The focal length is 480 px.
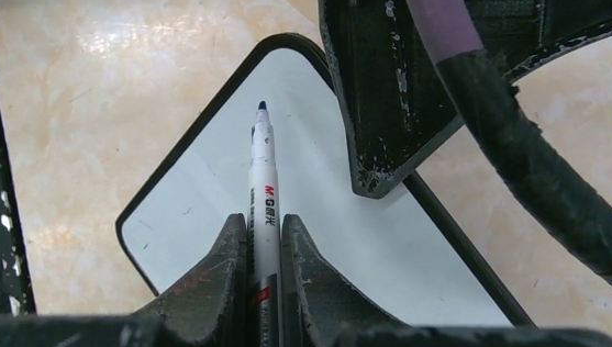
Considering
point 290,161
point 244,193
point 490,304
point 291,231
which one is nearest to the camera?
point 291,231

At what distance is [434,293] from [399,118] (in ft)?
0.266

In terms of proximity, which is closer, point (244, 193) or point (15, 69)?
point (244, 193)

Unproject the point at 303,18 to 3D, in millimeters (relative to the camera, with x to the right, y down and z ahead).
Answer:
(-2, -120, 364)

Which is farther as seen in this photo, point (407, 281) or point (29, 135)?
point (29, 135)

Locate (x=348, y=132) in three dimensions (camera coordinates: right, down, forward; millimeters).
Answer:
(15, -15, 172)

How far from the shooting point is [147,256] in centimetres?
30.1

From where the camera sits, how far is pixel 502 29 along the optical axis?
12.4cm

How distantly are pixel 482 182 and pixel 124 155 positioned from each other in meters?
0.270

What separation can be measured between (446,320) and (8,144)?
1.038 ft

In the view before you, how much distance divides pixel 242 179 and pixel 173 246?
0.082 metres

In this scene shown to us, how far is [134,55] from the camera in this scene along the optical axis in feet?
1.142

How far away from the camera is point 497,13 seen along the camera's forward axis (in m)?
0.123

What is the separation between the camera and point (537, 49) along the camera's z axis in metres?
0.121

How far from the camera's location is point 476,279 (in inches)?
7.32

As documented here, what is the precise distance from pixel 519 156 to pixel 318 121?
0.422ft

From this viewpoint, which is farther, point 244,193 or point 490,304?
point 244,193

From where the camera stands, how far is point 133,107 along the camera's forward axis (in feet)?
1.134

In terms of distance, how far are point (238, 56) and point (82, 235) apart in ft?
0.571

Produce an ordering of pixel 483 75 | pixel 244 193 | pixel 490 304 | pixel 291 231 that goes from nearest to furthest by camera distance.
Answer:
pixel 483 75, pixel 291 231, pixel 490 304, pixel 244 193

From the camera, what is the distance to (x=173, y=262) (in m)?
0.289

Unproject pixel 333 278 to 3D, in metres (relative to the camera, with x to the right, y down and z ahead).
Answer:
(0.005, 0.020, 0.093)

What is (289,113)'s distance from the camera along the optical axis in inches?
7.93
